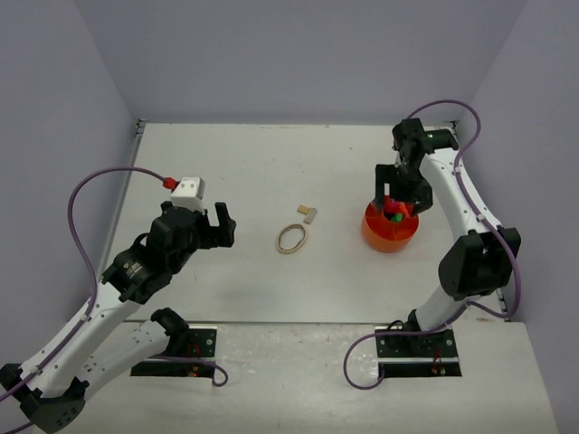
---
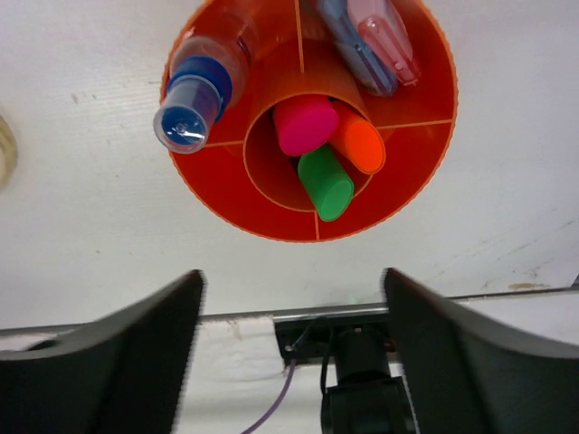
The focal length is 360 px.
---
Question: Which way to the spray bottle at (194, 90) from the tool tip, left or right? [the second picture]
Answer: left

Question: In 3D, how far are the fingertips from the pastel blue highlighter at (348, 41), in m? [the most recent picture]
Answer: roughly 0.109 meters

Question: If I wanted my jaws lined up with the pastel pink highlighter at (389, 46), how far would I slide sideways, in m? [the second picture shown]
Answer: right: 0.042 meters

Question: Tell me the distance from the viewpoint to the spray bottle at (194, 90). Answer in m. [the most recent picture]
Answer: roughly 0.118 meters

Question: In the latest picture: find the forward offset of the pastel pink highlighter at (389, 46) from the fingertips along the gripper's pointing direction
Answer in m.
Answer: roughly 0.079 meters

